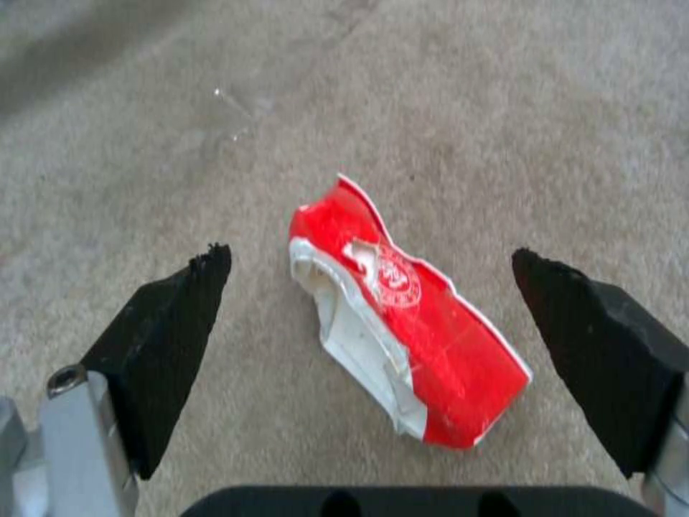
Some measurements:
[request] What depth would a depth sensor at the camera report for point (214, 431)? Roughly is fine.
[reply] 20 centimeters
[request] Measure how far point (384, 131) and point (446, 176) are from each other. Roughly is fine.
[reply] 7 centimeters
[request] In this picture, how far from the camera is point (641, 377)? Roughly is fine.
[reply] 8 centimeters
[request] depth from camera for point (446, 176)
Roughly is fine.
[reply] 30 centimeters
